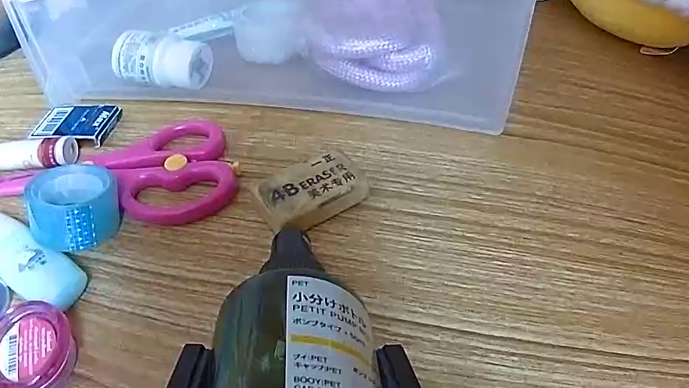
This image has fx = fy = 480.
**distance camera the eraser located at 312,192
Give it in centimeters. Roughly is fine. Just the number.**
18

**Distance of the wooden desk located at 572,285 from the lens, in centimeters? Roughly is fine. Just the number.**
15

